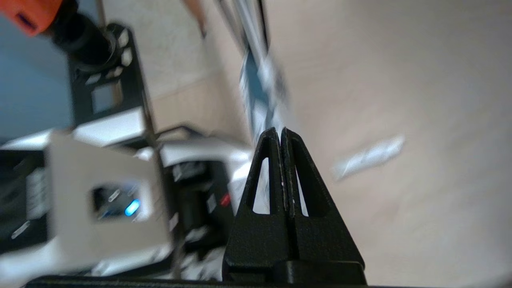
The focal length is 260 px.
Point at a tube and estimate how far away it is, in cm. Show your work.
Position in the image: (368, 155)
Edge pixels: (334, 175), (404, 141)
Size in the image = sqrt((404 - 334)^2 + (175 - 141)^2) = 78 px
Actual size ≈ 8.3 cm
Depth = focal length * actual size / size in the image = 260 * 8.3 / 78 = 27.7 cm
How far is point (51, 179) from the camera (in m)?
0.247
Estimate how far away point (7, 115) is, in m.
1.011
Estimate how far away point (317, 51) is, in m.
0.318
